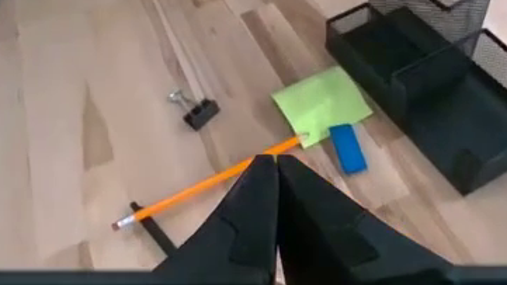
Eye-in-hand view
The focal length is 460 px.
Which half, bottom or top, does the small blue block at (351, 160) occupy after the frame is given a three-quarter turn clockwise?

Top.

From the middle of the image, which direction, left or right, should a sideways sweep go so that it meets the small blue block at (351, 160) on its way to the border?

Right.

